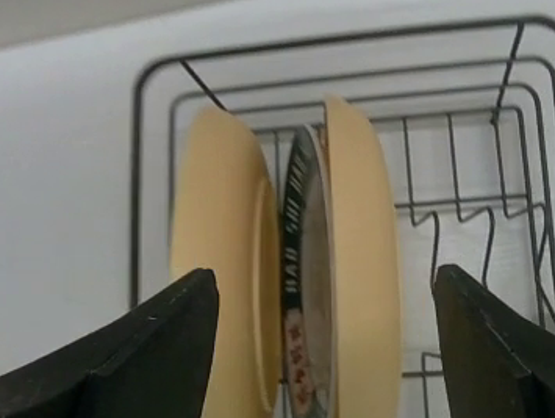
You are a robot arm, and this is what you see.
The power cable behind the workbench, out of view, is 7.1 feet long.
How far is pixel (174, 290) located from the rack at (135, 194)? Roughly is fine. Say it as you would aloud.
Thirty-five centimetres.
what's the real distance pixel (236, 171) to pixel (96, 129)
Roughly is fine. Say it as you would aloud.
Twenty-five centimetres.
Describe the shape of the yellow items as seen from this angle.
Round and thin, like discs seen nearly edge-on
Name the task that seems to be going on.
Loading or unloading a dish rack
How much distance separates the camera from the rack at (135, 194)? Roughly is fine. Say it as you would aloud.
Forty-seven centimetres.
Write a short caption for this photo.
Dishes standing in a wire rack
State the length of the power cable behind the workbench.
The power cable behind the workbench is 7.1 feet long.
